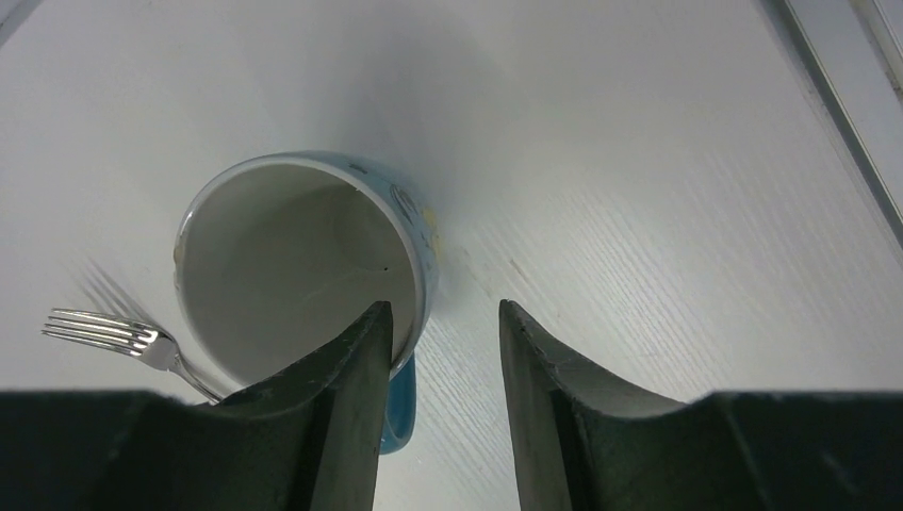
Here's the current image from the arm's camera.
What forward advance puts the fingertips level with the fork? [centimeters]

5.4 cm.

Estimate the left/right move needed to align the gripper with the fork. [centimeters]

Left 18.7 cm.

